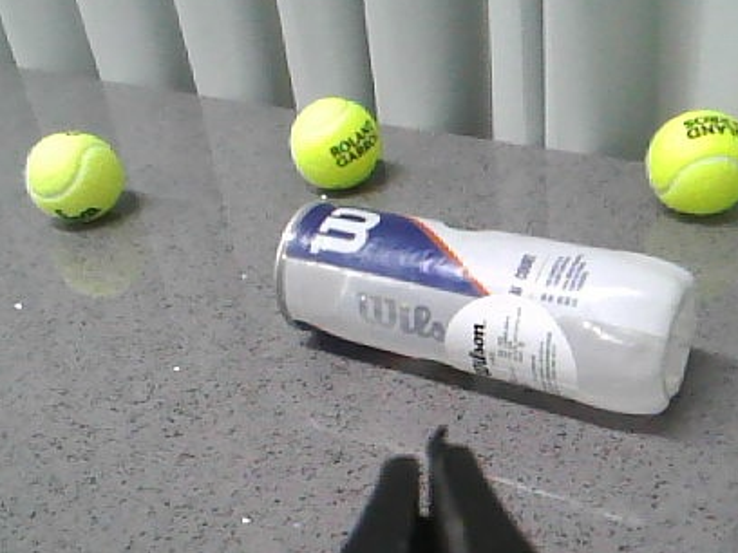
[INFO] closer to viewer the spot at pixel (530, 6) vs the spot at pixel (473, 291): The spot at pixel (473, 291).
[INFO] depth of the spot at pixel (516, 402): 0.44 meters.
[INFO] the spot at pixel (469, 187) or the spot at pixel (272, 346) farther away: The spot at pixel (469, 187).
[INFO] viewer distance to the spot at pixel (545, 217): 0.60 meters.
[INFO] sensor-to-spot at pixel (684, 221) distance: 0.57 meters.
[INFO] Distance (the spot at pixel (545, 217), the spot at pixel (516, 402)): 0.20 meters.
